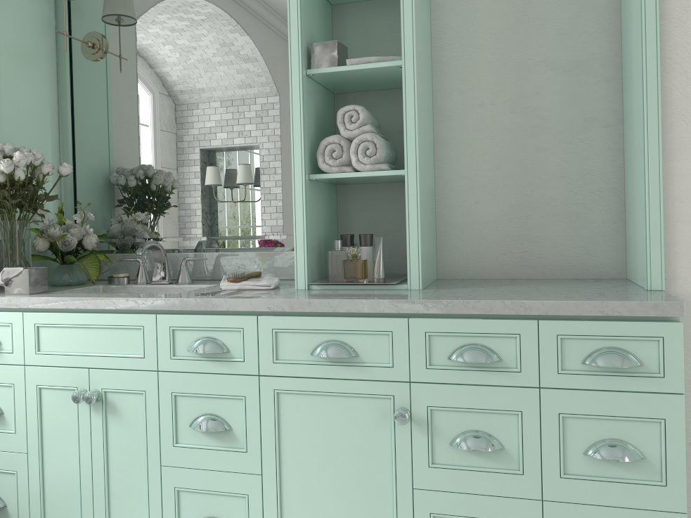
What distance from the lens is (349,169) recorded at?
2.42 meters

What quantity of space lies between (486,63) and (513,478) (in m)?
1.65

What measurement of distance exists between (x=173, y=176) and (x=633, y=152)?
206cm

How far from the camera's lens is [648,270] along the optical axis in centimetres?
211

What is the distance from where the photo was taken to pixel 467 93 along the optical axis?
266cm

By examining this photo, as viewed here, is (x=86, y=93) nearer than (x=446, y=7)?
No

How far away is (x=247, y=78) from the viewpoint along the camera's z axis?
2.92 m

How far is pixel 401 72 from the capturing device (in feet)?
8.01

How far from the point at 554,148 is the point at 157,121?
1.88 m

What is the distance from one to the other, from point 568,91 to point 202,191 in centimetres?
172

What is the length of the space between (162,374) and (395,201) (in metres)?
1.22

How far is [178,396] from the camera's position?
90.7 inches

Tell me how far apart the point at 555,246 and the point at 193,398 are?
1.56m

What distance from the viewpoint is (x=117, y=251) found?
3150mm

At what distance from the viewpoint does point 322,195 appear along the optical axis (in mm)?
2632

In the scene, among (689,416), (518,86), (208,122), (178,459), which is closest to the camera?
(689,416)

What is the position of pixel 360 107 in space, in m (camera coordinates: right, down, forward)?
(0.06, -0.59, 2.40)

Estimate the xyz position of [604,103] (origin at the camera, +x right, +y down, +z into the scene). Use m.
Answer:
(1.05, -0.63, 2.51)

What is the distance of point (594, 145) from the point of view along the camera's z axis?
253cm

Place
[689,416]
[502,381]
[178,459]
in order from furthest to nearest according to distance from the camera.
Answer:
[178,459] > [689,416] > [502,381]

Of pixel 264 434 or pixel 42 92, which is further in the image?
pixel 42 92

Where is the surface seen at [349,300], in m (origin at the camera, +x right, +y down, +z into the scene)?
(0.01, 0.14, 2.09)

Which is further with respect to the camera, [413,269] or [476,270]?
[476,270]
